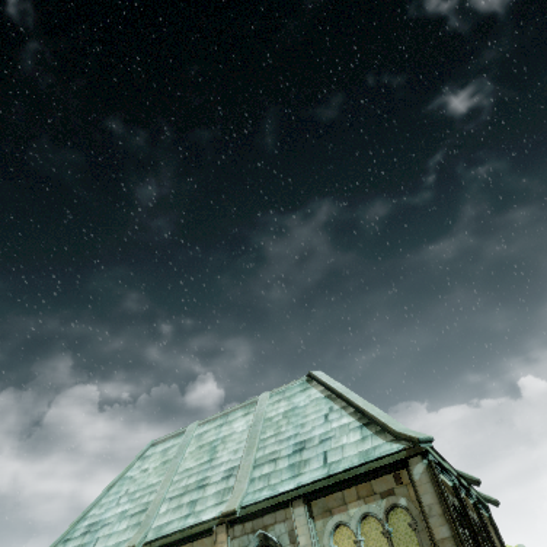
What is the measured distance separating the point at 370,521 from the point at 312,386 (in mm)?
10404

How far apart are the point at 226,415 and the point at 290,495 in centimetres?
844

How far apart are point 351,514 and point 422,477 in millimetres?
2668

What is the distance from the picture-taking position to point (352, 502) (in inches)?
643

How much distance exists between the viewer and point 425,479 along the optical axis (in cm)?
1546

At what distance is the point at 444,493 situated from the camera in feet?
49.9

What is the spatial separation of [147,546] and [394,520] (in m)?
14.3

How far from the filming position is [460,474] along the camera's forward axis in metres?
20.2

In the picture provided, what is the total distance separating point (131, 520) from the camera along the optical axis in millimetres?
21265

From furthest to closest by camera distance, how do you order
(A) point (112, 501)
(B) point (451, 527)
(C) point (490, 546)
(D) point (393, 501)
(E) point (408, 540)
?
(E) point (408, 540), (A) point (112, 501), (C) point (490, 546), (D) point (393, 501), (B) point (451, 527)

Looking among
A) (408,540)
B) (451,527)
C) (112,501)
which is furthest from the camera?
(408,540)

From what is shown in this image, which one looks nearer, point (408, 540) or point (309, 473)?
point (309, 473)

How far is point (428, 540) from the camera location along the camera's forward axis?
14840 millimetres

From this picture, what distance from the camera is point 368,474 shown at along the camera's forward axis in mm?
16369

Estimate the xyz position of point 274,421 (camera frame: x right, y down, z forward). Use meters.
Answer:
(0.01, 6.51, 22.03)

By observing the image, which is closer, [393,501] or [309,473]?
[393,501]

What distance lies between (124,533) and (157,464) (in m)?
3.87

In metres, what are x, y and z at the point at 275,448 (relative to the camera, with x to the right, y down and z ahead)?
(0.07, 7.04, 20.11)

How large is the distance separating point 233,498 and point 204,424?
297 inches

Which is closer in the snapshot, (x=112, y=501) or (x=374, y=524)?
(x=112, y=501)

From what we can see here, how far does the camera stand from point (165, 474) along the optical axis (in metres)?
22.6

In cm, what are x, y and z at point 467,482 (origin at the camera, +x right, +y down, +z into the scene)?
(831, 875, 2118)

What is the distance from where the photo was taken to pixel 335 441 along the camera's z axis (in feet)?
60.7
